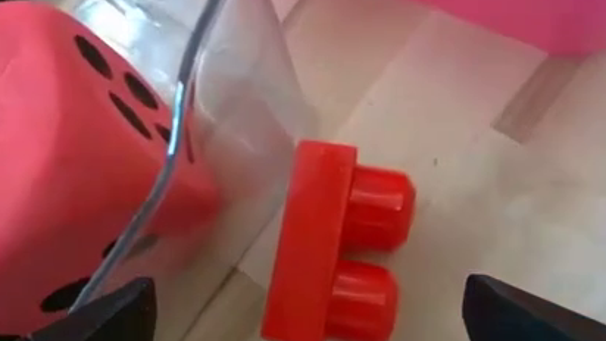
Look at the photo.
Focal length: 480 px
Straight-line distance, the point at [567, 105] to the red two-stud brick near [331, 249]: 9.4 centimetres.
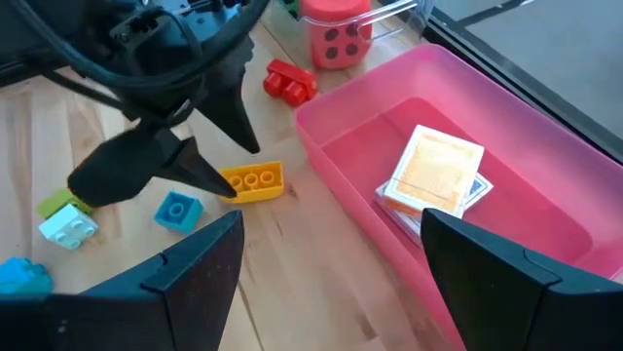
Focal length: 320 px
Straight-line distance, the point at [442, 104] to the pink tray near [546, 175]: 13.0 centimetres.
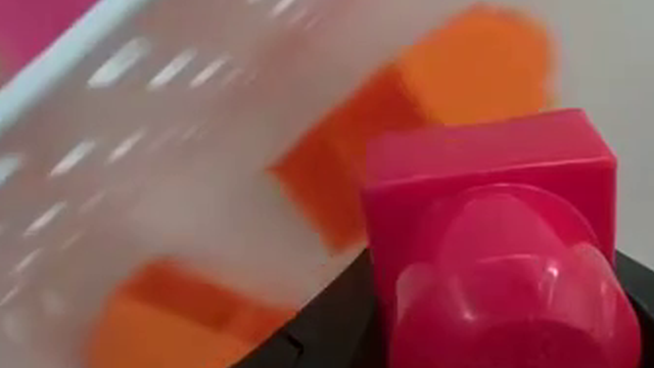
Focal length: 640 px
Straight-line distance, the red brick near [494, 276] to the point at [576, 198]: 2.0 centimetres.
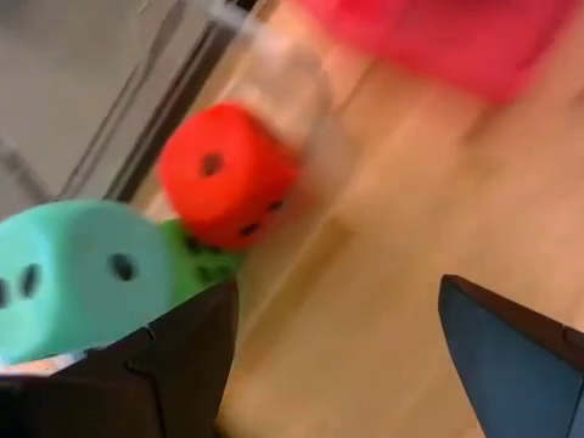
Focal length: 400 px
Straight-line distance, the red die near [226, 173] to the green die near [198, 258]: 7.2 centimetres.
